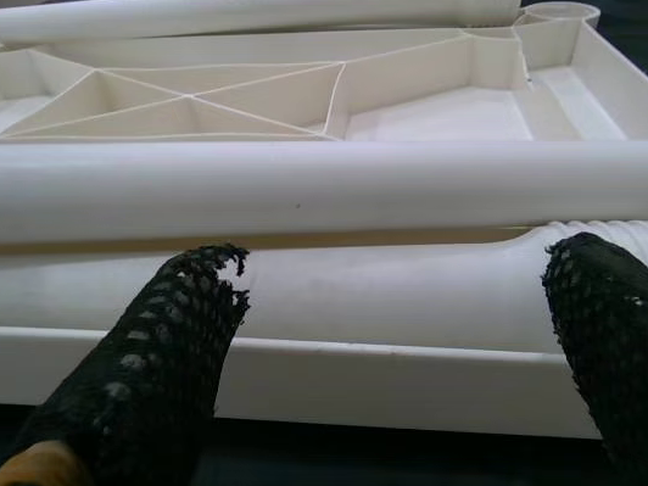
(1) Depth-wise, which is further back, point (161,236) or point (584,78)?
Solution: point (584,78)
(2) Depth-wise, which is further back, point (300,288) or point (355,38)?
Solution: point (355,38)
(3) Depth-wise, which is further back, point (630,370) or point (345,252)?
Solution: point (345,252)
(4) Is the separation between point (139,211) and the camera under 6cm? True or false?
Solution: false
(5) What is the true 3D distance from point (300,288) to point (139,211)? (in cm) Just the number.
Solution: 5.0
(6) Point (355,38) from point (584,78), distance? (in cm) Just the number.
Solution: 15.6
